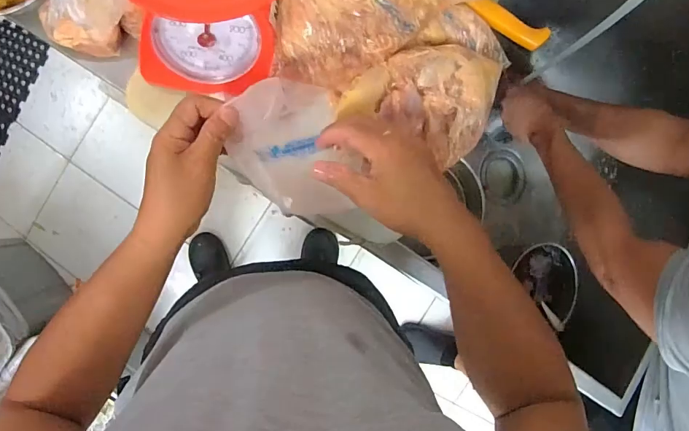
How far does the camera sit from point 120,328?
0.313m

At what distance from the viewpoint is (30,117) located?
3.793 feet

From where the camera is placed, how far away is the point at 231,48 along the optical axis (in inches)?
15.98

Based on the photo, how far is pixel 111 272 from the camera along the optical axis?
0.308 meters

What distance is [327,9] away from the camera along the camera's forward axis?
1.287ft

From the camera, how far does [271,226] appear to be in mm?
1350

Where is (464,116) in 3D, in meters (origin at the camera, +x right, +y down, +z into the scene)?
(0.126, -0.097, 0.441)

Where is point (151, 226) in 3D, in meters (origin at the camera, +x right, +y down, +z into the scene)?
(-0.145, 0.010, 0.319)

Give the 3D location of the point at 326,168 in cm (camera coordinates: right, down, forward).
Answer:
(-1.4, -3.8, 36.6)

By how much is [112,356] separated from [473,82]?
16.60 inches

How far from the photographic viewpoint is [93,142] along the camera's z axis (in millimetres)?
1197

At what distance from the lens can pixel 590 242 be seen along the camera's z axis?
1.736 ft

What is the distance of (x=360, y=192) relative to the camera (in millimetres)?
361
